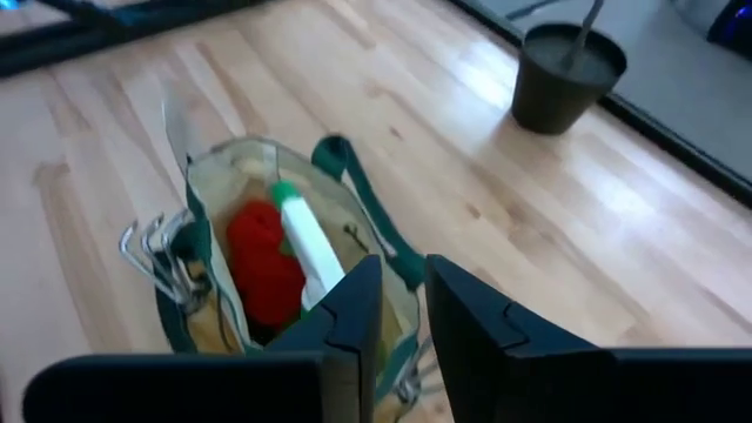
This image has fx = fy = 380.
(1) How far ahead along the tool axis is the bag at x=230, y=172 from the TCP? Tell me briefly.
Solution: About 17.7 cm, forward only.
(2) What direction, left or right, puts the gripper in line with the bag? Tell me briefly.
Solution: The answer is left.
